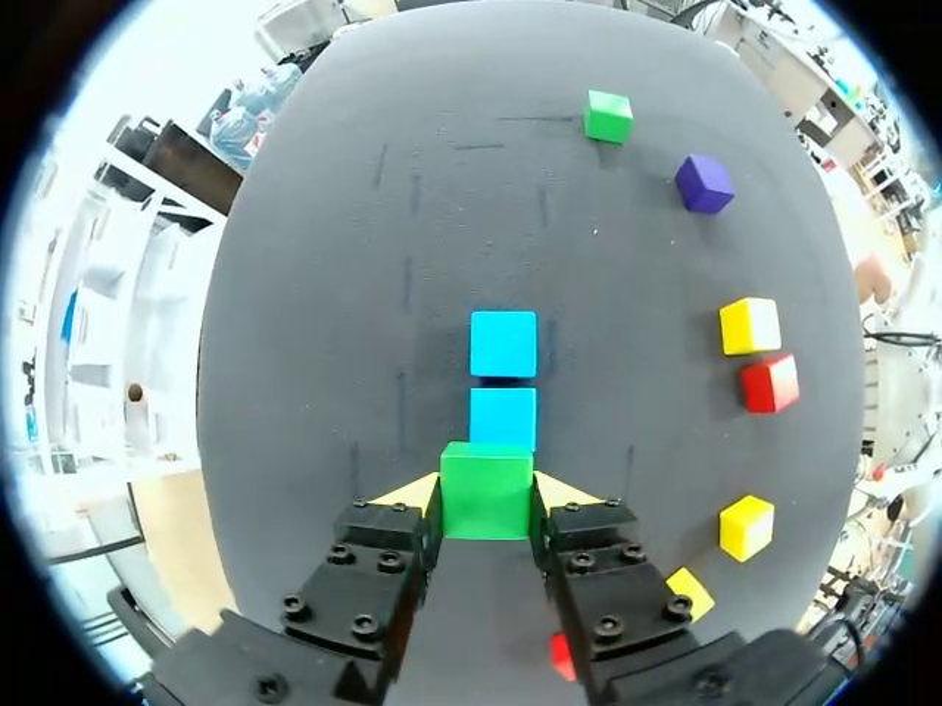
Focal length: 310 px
[request] I'd like to know the width of the blue cube @ [502, 334]. Answer in centimeters.
[reply] about 3.0 cm
[request] From the camera, how far is the yellow cube @ [746, 319]? Answer in centimeters.
[reply] about 13.1 cm
[request] I'm wondering how far the yellow cube @ [746, 319] is from the purple cube @ [704, 183]. Answer in centimeters.
[reply] about 9.1 cm
[request] distance the blue cube @ [502, 334] and the green cube @ [610, 118]
Answer in centimeters.
[reply] about 17.3 cm
